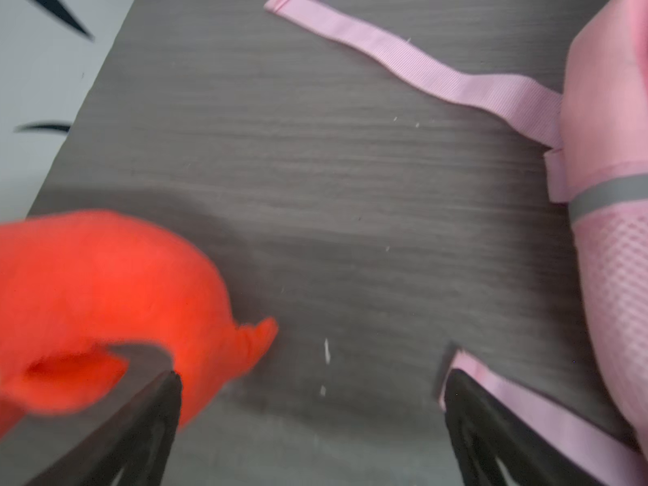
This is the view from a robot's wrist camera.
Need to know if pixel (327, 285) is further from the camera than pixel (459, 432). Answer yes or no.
Yes
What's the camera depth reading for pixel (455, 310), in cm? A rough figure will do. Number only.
14
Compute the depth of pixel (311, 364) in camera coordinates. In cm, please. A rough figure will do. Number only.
14
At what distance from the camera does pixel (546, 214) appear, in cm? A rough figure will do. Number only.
15
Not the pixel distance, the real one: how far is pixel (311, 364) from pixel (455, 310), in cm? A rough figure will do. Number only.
8
